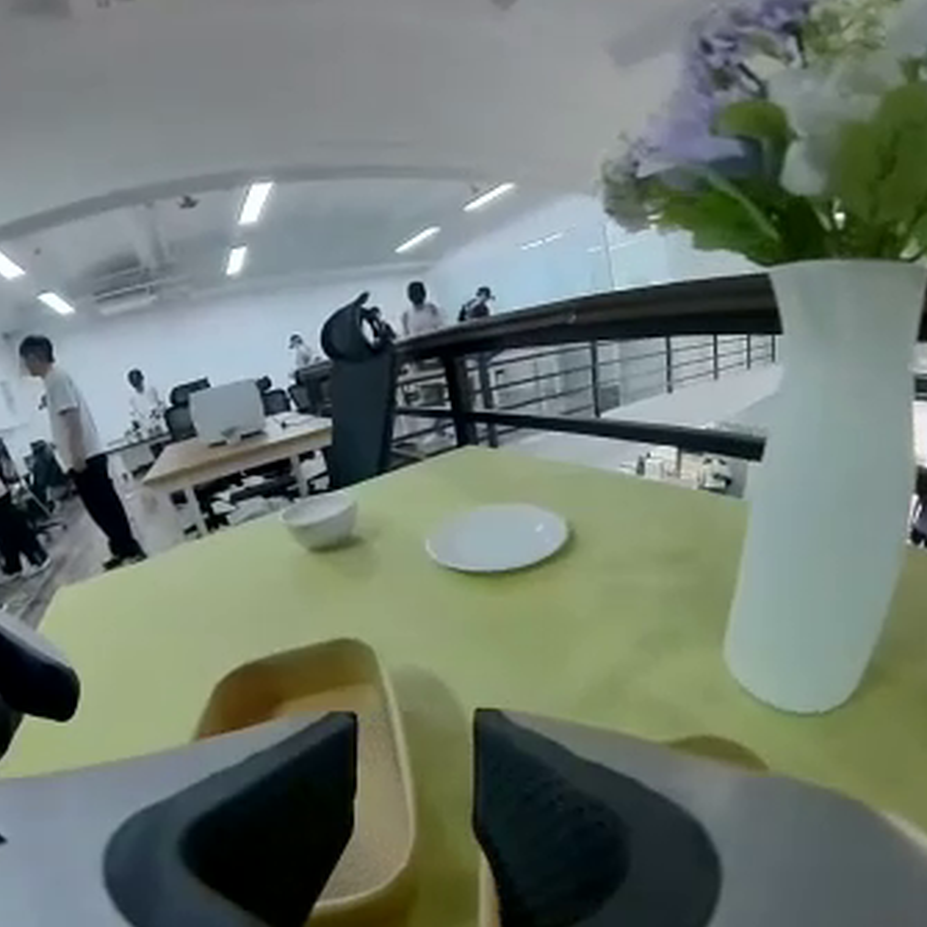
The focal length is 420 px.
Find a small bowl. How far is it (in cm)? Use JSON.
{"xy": [322, 521], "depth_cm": 48.5}
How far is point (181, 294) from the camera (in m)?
4.355
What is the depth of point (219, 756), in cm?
6.9
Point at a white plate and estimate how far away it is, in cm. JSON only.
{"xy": [493, 538], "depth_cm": 44.7}
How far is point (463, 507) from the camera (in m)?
0.550
